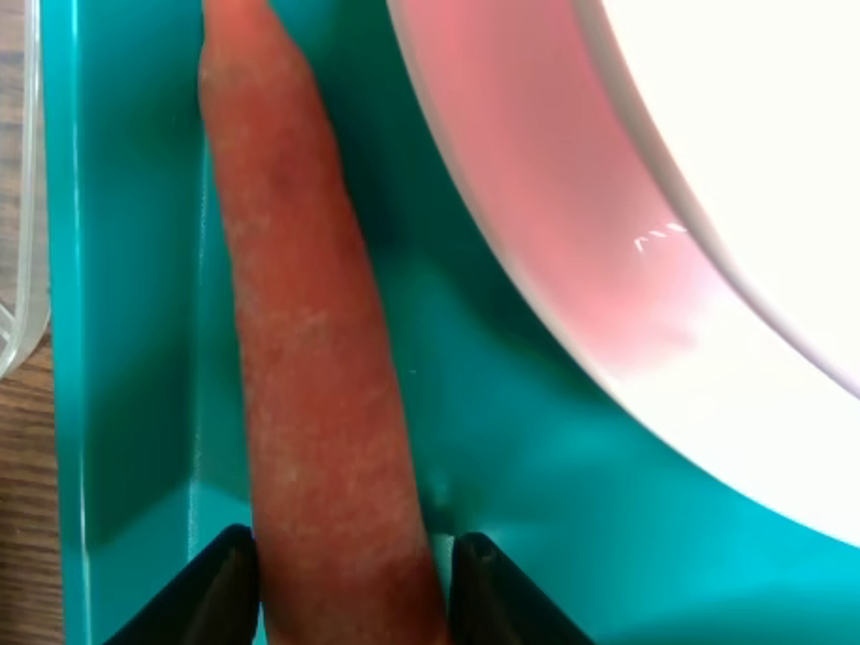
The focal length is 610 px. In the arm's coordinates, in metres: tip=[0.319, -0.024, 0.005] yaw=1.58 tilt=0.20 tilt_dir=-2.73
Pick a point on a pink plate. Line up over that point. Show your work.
Pink plate: pixel (766, 435)
Where the gripper would land: (351, 556)
Gap right in the picture ≈ 0.051 m
Gap up in the picture ≈ 0.028 m
Picture right, in the arm's axes = (cos(yaw), sin(yaw)) = (cos(1.58), sin(1.58)) = (-0.009, 1.000)
Picture up, in the arm's axes = (-sin(yaw), cos(yaw)) = (-1.000, -0.009)
Move = gap right × picture right + gap up × picture up = 0.051 × (-0.009, 1.000) + 0.028 × (-1.000, -0.009) = (-0.028, 0.051) m
Target = tip + move = (0.319, -0.024) + (-0.028, 0.051) = (0.291, 0.027) m
Length of the move = √((-0.028)² + 0.051²) = 0.058 m
Lined up already (within 0.02 m)? 0.058 ≥ 0.02, so no
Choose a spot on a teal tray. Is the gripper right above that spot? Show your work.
Teal tray: pixel (714, 591)
Where the gripper would land: (351, 556)
Gap right in the picture ≈ 0.061 m
Gap up in the picture ≈ -0.010 m
Picture right, in the arm's axes = (cos(yaw), sin(yaw)) = (cos(1.58), sin(1.58)) = (-0.009, 1.000)
Picture up, in the arm's axes = (-sin(yaw), cos(yaw)) = (-1.000, -0.009)
Move = gap right × picture right + gap up × picture up = 0.061 × (-0.009, 1.000) + (-0.010) × (-1.000, -0.009) = (0.009, 0.061) m
Target = tip + move = (0.319, -0.024) + (0.009, 0.061) = (0.328, 0.037) m
Length of the move = √(0.009² + 0.061²) = 0.062 m
Lined up (within 0.02 m)? 0.062 ≥ 0.02, so no
